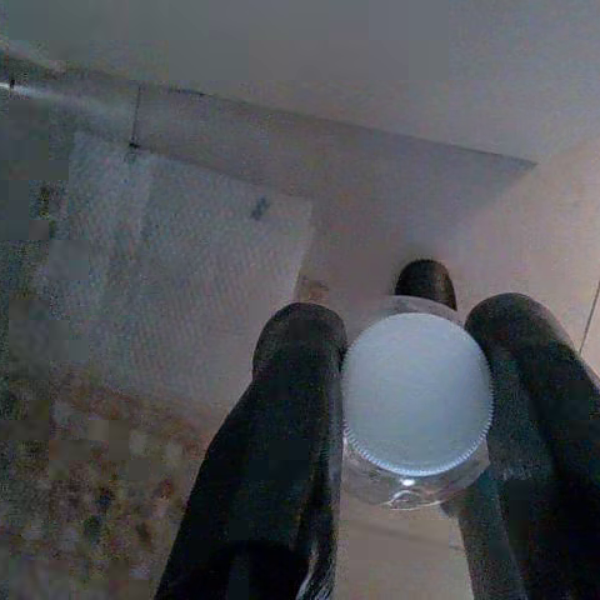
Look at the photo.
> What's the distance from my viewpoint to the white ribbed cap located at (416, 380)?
Approximately 0.087 meters.
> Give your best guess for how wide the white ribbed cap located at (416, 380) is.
Close to 0.025 meters.
